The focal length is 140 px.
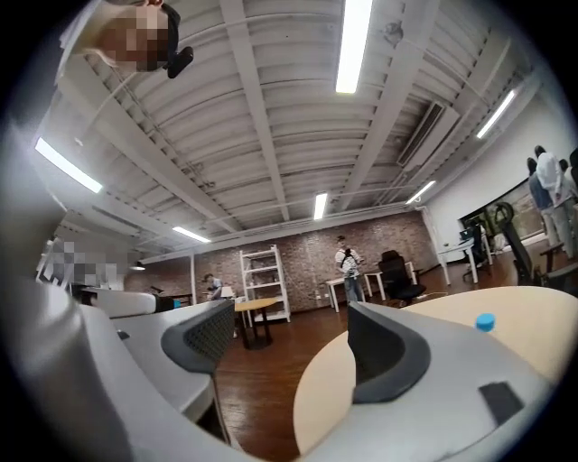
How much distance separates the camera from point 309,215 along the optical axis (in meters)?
4.50

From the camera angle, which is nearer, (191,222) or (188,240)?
(191,222)

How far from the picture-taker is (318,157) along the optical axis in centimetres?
231.8

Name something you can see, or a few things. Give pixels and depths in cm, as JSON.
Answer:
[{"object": "brick wall", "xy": [306, 262], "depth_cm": 415.5}]

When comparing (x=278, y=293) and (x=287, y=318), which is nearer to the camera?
(x=287, y=318)

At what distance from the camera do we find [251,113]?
112.8 centimetres

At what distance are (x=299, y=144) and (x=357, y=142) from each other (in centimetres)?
107.2

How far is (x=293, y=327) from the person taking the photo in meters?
2.74

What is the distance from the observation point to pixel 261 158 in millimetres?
2110

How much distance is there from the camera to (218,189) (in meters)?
2.57

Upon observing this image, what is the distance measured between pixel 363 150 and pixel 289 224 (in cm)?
279.1

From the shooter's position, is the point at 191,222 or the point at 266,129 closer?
the point at 266,129

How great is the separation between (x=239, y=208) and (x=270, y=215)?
969 millimetres

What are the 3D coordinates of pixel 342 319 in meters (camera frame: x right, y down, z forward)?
(1.111, 1.848, 2.535)

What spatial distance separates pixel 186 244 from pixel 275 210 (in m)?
3.56

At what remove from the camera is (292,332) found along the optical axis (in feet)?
7.98

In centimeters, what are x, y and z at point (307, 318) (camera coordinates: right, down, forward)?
(42.7, 217.6, 317.4)

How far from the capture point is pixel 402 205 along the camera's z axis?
13.069 feet
